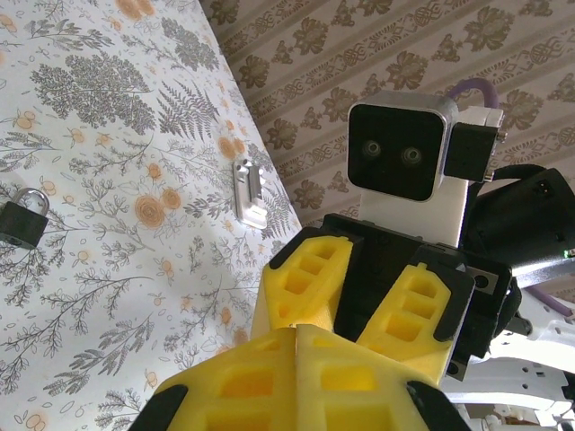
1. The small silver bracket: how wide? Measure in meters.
0.047m
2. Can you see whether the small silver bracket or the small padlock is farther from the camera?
the small silver bracket
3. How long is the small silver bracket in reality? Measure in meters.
0.112m
